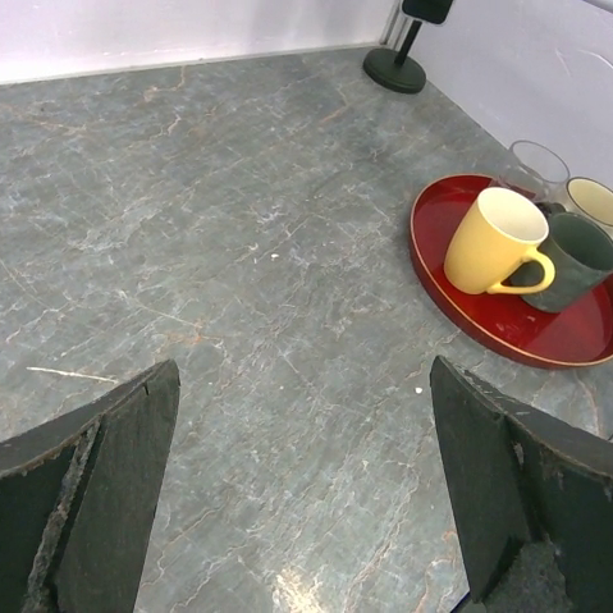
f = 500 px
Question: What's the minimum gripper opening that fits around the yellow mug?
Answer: 9.7 centimeters.

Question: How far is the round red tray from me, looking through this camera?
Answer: 64.4 centimeters.

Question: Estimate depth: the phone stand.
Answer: 84.7 centimeters.

